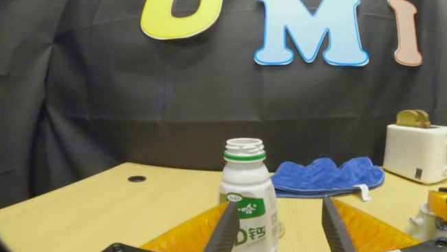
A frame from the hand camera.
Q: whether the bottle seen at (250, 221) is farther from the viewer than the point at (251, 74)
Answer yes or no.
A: no
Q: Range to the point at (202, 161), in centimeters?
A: 70.9
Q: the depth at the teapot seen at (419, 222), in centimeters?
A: 18.1
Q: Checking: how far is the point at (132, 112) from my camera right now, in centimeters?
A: 75.1
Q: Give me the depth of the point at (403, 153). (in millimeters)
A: 471
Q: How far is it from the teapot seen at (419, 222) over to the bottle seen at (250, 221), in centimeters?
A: 23.6
